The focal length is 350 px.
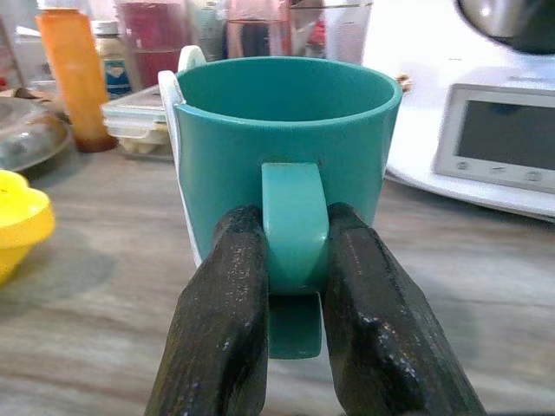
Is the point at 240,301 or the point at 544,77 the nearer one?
the point at 240,301

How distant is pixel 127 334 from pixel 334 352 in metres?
0.161

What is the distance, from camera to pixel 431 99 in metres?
0.305

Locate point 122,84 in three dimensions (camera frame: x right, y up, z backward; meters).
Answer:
(-0.241, 0.189, -0.556)

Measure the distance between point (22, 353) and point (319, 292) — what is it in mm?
189

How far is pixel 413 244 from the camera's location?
263 millimetres

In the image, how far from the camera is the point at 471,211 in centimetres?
29.8

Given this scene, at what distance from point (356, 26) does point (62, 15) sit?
0.350m

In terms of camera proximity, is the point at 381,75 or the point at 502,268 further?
the point at 502,268

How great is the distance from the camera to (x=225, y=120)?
0.302 ft

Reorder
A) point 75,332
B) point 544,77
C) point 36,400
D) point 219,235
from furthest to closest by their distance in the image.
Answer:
1. point 544,77
2. point 75,332
3. point 36,400
4. point 219,235

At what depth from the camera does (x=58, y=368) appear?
0.179 m

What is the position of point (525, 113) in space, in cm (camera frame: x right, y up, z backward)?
(19.9, 7.1, -27.7)

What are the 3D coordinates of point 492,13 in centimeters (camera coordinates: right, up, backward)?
(18.9, 16.5, -30.3)

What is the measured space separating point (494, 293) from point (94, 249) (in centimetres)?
27.9

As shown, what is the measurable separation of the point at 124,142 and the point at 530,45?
0.397 m

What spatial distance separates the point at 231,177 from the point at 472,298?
0.612ft

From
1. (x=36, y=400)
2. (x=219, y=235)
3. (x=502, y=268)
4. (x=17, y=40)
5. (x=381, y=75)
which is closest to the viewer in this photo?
(x=219, y=235)

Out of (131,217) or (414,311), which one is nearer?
(414,311)

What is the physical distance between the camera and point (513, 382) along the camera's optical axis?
168 mm

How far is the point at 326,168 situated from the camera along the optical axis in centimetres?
10.1

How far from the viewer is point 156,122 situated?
36.4cm

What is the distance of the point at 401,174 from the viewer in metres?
0.301
